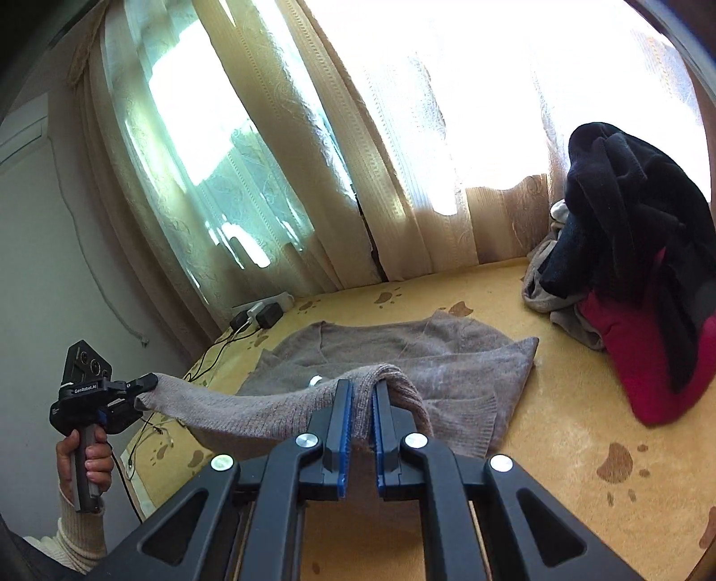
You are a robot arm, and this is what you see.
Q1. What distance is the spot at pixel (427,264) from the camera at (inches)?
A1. about 22 inches

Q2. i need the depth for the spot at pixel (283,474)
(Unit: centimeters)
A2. about 6 centimeters

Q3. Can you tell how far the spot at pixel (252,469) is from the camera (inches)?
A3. about 3 inches

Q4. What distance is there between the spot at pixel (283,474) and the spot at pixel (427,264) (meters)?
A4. about 0.53 meters

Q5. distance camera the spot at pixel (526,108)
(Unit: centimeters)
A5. about 27 centimeters

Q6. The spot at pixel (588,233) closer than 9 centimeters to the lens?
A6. nope

